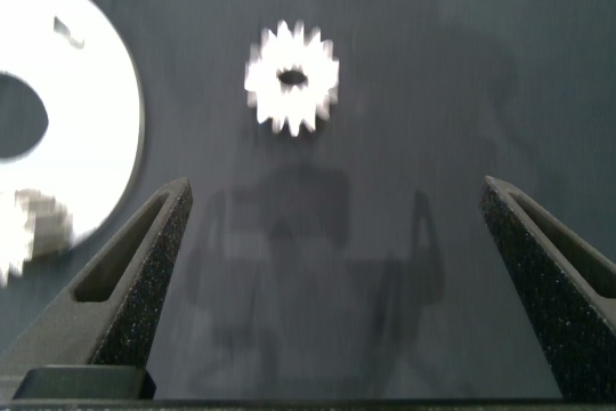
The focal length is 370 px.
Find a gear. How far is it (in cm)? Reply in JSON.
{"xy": [280, 95], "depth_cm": 17.1}
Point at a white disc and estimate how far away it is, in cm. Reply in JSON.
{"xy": [47, 41], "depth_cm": 17.7}
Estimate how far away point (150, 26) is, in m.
0.184
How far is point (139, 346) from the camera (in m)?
0.085
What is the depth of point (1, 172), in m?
0.181
